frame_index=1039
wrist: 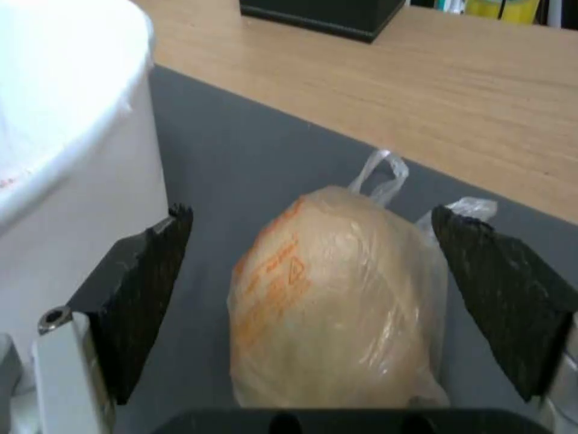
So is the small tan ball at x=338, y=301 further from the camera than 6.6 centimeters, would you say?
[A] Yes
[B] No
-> A
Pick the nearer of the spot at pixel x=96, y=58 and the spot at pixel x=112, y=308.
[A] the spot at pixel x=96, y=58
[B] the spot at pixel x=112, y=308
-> B
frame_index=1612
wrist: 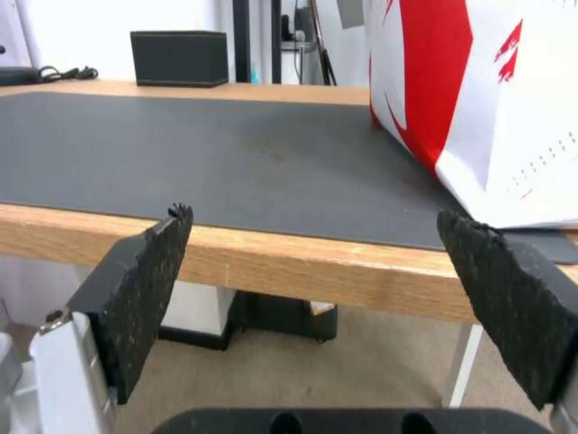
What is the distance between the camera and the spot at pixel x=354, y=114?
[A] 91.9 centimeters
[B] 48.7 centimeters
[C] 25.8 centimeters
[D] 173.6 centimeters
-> B
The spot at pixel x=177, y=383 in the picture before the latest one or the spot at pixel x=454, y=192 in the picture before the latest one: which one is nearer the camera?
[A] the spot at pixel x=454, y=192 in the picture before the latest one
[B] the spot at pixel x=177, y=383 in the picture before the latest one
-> B
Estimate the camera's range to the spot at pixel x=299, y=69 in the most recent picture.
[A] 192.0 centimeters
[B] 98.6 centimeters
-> A
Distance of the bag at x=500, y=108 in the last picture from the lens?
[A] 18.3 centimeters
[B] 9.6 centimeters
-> A
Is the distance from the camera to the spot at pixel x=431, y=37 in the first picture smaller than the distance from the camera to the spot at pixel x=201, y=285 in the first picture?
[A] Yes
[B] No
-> B
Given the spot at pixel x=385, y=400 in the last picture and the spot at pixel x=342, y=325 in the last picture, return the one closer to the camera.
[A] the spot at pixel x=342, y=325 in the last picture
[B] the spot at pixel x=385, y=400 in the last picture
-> B
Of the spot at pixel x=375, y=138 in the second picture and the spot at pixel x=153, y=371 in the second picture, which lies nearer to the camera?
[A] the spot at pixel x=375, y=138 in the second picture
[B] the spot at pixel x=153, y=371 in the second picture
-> A
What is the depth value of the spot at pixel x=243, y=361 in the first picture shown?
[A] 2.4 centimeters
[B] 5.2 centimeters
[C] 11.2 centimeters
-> C
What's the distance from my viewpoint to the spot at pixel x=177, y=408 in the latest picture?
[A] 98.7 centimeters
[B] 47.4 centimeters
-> A
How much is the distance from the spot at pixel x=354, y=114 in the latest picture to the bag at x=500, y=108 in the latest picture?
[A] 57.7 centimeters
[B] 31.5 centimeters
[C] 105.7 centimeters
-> B
